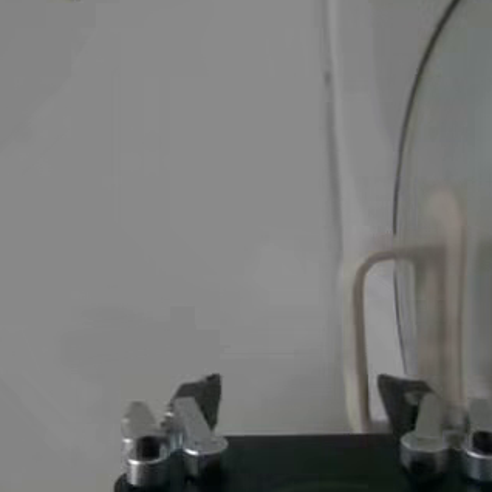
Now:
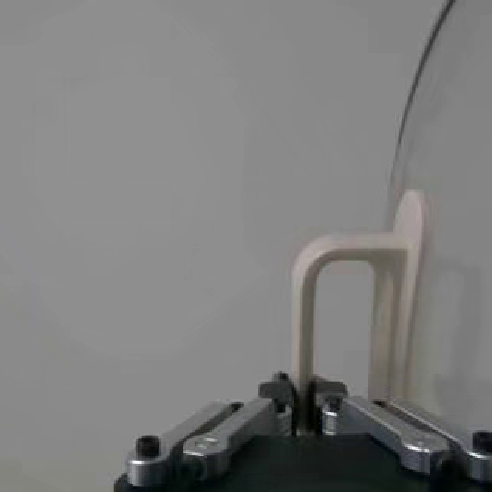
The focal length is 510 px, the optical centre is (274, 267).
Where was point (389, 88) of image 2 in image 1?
[23, 50]
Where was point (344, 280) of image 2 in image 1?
[47, 249]
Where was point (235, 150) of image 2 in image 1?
out of view
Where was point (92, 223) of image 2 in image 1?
out of view
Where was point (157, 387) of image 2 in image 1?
out of view
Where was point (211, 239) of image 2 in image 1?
out of view
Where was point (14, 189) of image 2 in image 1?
out of view
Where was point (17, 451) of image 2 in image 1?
out of view
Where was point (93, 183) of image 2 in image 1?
out of view
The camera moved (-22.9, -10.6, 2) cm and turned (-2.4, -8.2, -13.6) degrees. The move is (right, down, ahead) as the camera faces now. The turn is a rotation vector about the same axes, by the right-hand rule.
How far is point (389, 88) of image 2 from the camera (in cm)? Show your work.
In image 1: (23, 50)
Lens distortion: small
Without the rotation = (23, 50) rotated by (2.4, 8.2, 13.6) degrees = (161, -7)
Parallax in x = 161 - 389 = -228 px
Pixels from centre = 161 - 274 = -113 px
Depth = (focal length * move right - pixels from centre * move ahead) / parallax = (510 * (-22.9) - (-113) * 2) / (-228) = (-11679 - (-226)) / (-228) = -11453 / (-228) = 50.2 cm
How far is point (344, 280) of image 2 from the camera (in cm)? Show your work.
In image 1: (47, 249)
Lens distortion: small
Without the rotation = (47, 249) rotated by (2.4, 8.2, 13.6) degrees = (141, 187)
Parallax in x = 141 - 344 = -203 px
Pixels from centre = 141 - 274 = -133 px
Depth = (focal length * move right - pixels from centre * move ahead) / parallax = (510 * (-22.9) - (-133) * 2) / (-203) = (-11679 - (-266)) / (-203) = -11413 / (-203) = 56.2 cm
